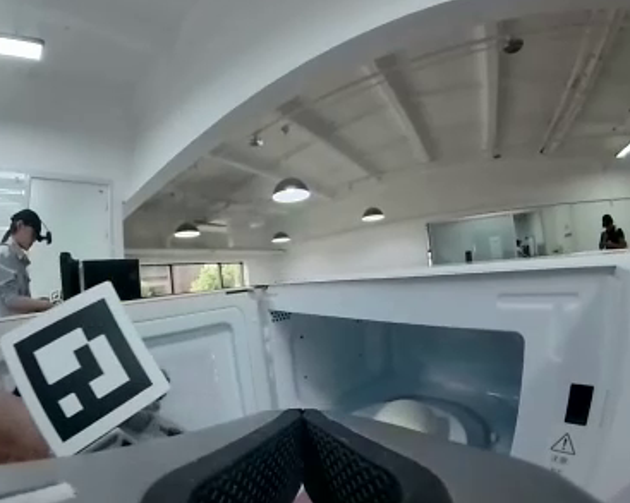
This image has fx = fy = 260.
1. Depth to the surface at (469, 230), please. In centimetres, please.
488.0 cm.
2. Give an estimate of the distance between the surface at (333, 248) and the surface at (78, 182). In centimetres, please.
458.7 cm.
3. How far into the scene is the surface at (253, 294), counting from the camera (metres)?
0.324 m.
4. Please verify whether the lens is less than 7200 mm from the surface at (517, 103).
Yes.
